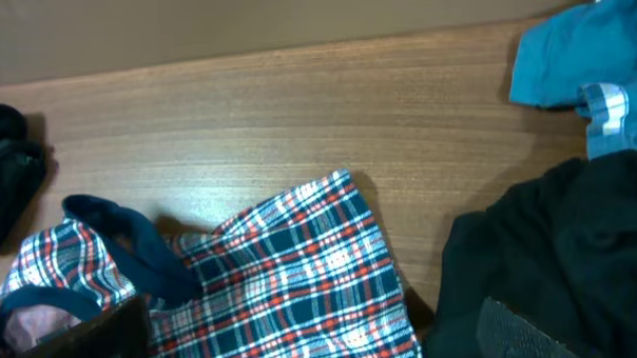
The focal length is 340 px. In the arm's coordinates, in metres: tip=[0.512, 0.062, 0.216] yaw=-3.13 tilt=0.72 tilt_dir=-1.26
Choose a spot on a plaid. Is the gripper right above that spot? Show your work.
Plaid: at (296, 316)
Going straight down, the gripper lands at: (385, 288)
Offset right in the image ≈ -0.081 m
Offset up in the image ≈ -0.025 m
Image right, in the arm's axes = (cos(yaw), sin(yaw)) = (cos(-3.13), sin(-3.13)) = (-1.000, -0.012)
Image up, in the arm's axes = (-sin(yaw), cos(yaw)) = (0.012, -1.000)
Move = offset right · image right + offset up · image up = -0.081 · (-1.000, -0.012) + (-0.025) · (0.012, -1.000) = (0.081, 0.026) m
New position = tip + move = (0.512, 0.062) + (0.081, 0.026) = (0.593, 0.088) m
Length of the move = √(0.081² + 0.026²) = 0.085 m
Lined up (within 0.02 m)? 0.085 ≥ 0.02, so no
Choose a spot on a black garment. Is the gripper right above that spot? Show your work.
Black garment: at (556, 253)
Going straight down, the gripper lands at: (385, 288)
Offset right in the image ≈ 0.111 m
Offset up in the image ≈ 0.025 m
Image right, in the arm's axes = (cos(yaw), sin(yaw)) = (cos(-3.13), sin(-3.13)) = (-1.000, -0.012)
Image up, in the arm's axes = (-sin(yaw), cos(yaw)) = (0.012, -1.000)
Move = offset right · image right + offset up · image up = 0.111 · (-1.000, -0.012) + 0.025 · (0.012, -1.000) = (-0.111, -0.026) m
New position = tip + move = (0.512, 0.062) + (-0.111, -0.026) = (0.401, 0.036) m
Length of the move = √((-0.111)² + (-0.026)²) = 0.114 m
Lined up (within 0.02 m)? 0.114 ≥ 0.02, so no
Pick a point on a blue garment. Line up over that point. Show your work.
Blue garment: at (590, 59)
Going straight down, the gripper lands at: (385, 288)
Offset right in the image ≈ 0.175 m
Offset up in the image ≈ 0.183 m
Image right, in the arm's axes = (cos(yaw), sin(yaw)) = (cos(-3.13), sin(-3.13)) = (-1.000, -0.012)
Image up, in the arm's axes = (-sin(yaw), cos(yaw)) = (0.012, -1.000)
Move = offset right · image right + offset up · image up = 0.175 · (-1.000, -0.012) + 0.183 · (0.012, -1.000) = (-0.173, -0.185) m
New position = tip + move = (0.512, 0.062) + (-0.173, -0.185) = (0.339, -0.123) m
Length of the move = √((-0.173)² + (-0.185)²) = 0.253 m
Lined up before the move (within 0.02 m)? 0.253 ≥ 0.02, so no
